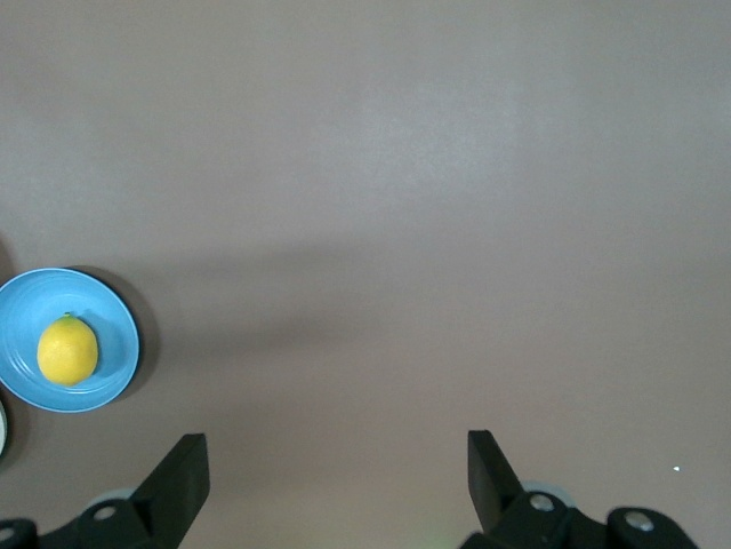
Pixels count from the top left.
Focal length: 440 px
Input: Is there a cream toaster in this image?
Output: no
Input: Checking: how far is the lemon from my camera right now? Give it in cm.
Output: 54.0 cm
